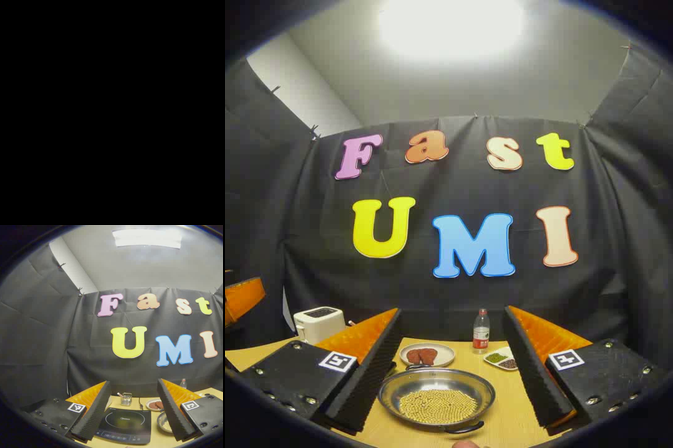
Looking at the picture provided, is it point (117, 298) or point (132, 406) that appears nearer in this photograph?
point (132, 406)

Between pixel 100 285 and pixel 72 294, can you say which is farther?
pixel 100 285

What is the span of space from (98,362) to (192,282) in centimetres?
297.2

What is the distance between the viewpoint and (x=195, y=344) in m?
0.702

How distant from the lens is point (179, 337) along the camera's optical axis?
78.6cm

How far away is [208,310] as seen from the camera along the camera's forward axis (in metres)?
0.738

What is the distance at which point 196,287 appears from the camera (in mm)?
1627

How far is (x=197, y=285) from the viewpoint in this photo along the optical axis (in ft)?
5.061

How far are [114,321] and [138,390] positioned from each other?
81.8 cm

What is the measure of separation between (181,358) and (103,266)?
8.879 feet

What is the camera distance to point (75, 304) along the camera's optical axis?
1.302 meters

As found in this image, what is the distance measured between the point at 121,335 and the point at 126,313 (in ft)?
0.939

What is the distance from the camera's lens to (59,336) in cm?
98.0

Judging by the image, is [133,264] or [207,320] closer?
[207,320]

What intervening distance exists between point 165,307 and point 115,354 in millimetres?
797

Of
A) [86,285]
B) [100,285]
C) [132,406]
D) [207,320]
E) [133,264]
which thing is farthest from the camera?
[100,285]

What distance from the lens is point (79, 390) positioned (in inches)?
35.31

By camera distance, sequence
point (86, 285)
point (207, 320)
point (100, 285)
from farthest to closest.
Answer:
point (100, 285) > point (86, 285) > point (207, 320)

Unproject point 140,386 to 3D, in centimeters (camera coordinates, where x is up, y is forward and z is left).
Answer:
(-52.7, 76.5, -24.2)

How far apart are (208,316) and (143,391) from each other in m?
1.211

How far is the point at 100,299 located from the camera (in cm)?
125.9

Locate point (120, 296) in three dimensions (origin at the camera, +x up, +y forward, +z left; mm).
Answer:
(576, 1168, -93)

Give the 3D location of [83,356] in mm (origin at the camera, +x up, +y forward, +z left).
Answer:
(-230, 983, 297)
